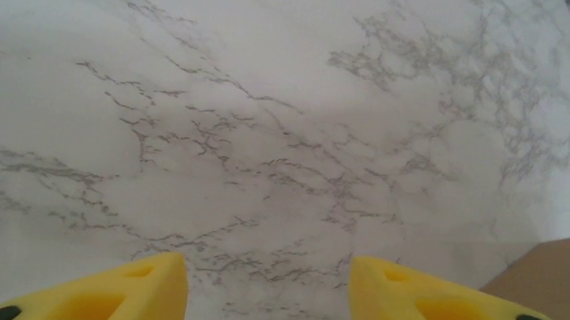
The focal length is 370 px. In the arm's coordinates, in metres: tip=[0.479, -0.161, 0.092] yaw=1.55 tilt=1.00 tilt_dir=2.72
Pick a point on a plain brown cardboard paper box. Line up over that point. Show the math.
Plain brown cardboard paper box: pixel (535, 282)
Spot straight below the gripper: (173, 283)
Gap right in the picture ≈ 0.249 m
Gap up in the picture ≈ 0.008 m
Picture right, in the arm's axes = (cos(yaw), sin(yaw)) = (cos(1.55), sin(1.55)) = (0.021, 1.000)
Picture up, in the arm's axes = (-sin(yaw), cos(yaw)) = (-1.000, 0.021)
Move = gap right * picture right + gap up * picture up = 0.249 * (0.021, 1.000) + 0.008 * (-1.000, 0.021) = (-0.003, 0.249) m
New position = tip + move = (0.479, -0.161) + (-0.003, 0.249) = (0.476, 0.088) m
Distance to move = sqrt((-0.003)^2 + 0.249^2) = 0.249 m
Lined up before the move (within 0.02 m)? 0.249 >= 0.02, so no
